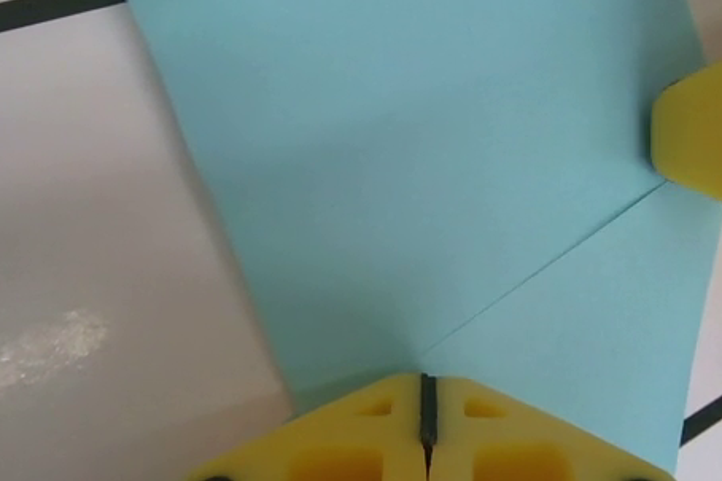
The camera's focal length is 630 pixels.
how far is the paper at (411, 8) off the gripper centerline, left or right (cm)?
0.3 centimetres to the left
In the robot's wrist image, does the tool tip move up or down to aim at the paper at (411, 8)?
Up
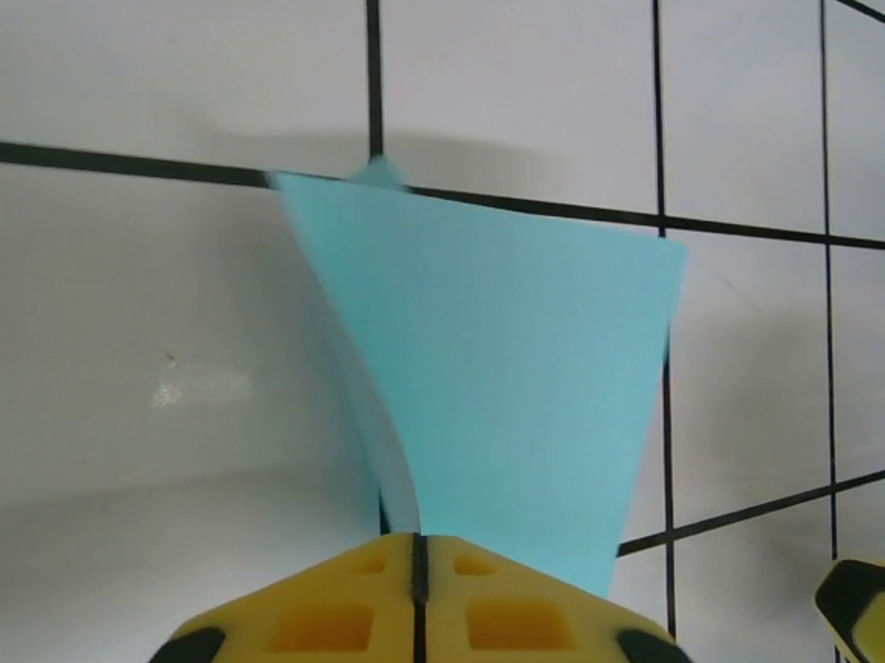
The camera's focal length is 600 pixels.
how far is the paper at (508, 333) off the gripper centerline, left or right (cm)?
2.3 centimetres to the right
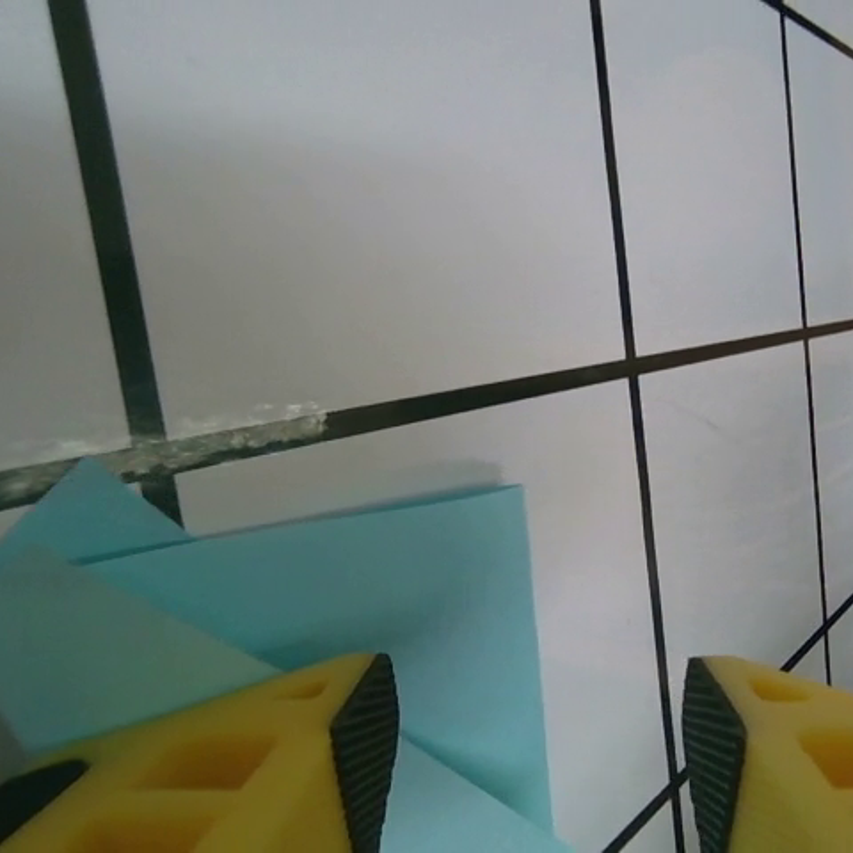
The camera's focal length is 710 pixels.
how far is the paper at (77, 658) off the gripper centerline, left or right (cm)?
5.0 centimetres to the left
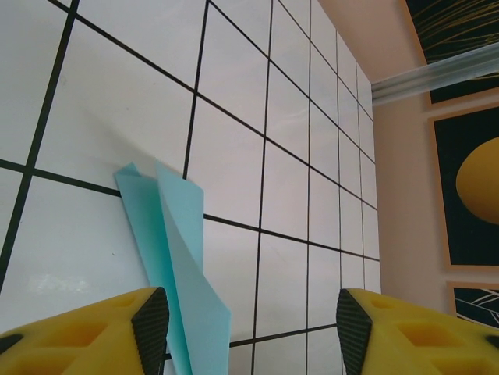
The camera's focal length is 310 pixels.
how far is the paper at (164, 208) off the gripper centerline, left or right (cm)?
6.0 centimetres to the left
